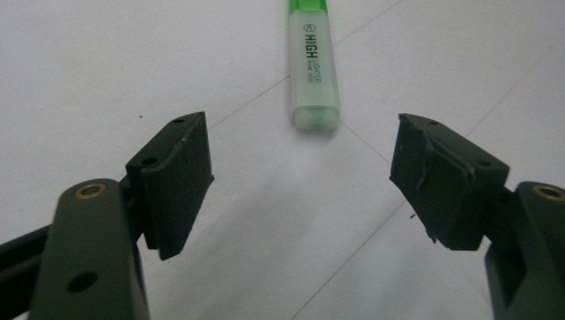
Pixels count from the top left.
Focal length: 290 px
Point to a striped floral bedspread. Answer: No striped floral bedspread in view.
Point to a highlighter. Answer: (313,74)
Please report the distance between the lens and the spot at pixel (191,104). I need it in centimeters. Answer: 16.0 centimeters.
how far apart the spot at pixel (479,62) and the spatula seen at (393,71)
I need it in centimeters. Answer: Not in view.
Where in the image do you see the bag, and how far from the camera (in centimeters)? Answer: Can't see any bag.
